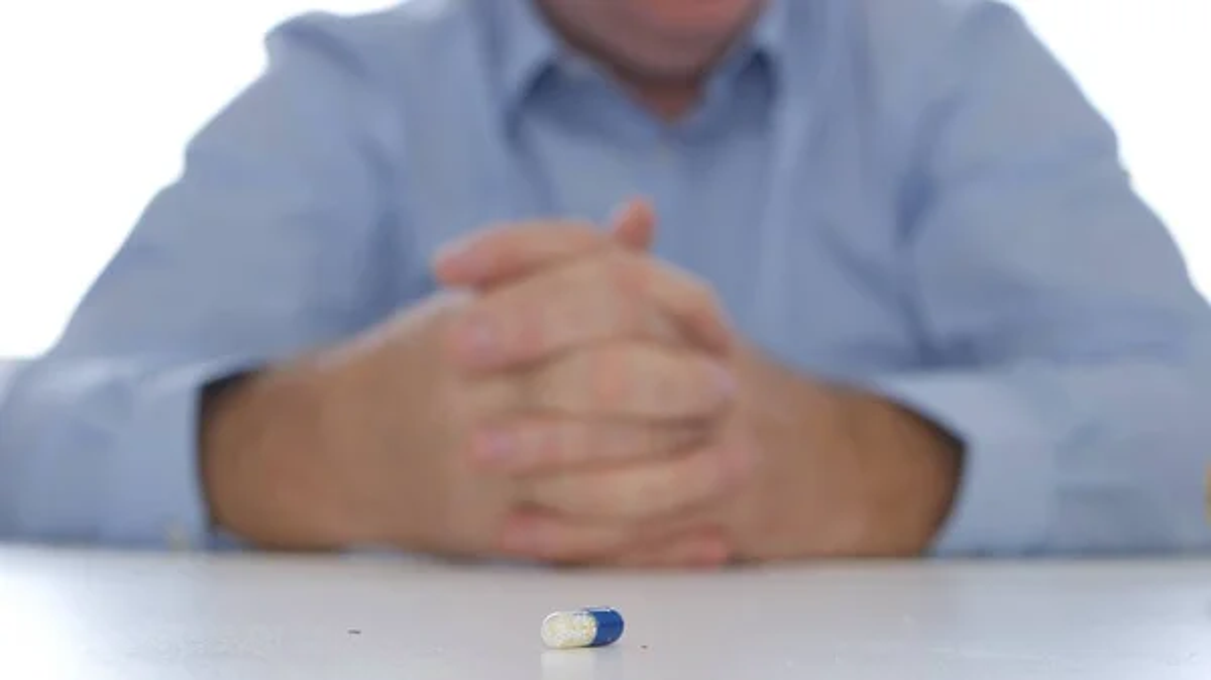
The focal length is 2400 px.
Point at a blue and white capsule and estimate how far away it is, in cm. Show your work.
Position in the image: (582, 628)
Edges: (543, 632), (624, 624)
Size in the image = √((624 - 543)² + (632 - 624)²) = 81 px
Physical size ≈ 1.8 cm
Distance from the camera = focal length × physical size / size in the image = 2400 × 1.8 / 81 = 53.3 cm
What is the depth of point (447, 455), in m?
0.79
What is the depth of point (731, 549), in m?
0.78
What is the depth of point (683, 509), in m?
0.76
